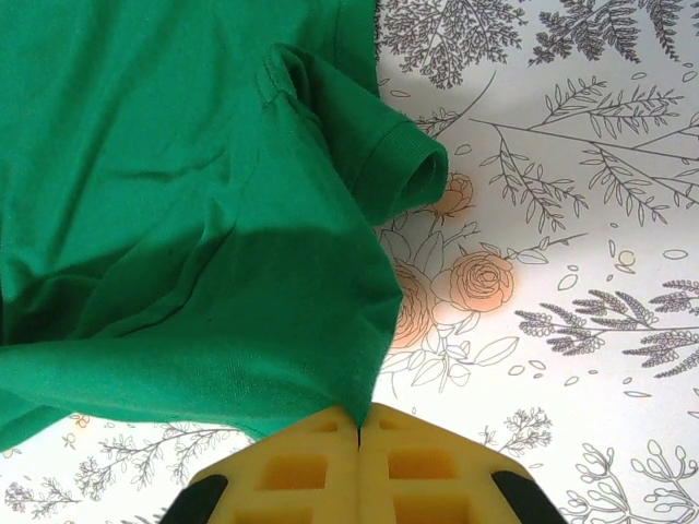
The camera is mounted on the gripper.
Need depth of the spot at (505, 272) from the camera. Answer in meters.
0.180 meters
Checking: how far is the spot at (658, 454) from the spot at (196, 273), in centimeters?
21.6 centimeters
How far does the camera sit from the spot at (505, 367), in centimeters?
18.0 centimeters
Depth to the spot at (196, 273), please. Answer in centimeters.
21.5 centimeters
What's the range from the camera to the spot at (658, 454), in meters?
0.164 meters
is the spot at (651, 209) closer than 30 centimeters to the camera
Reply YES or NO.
YES
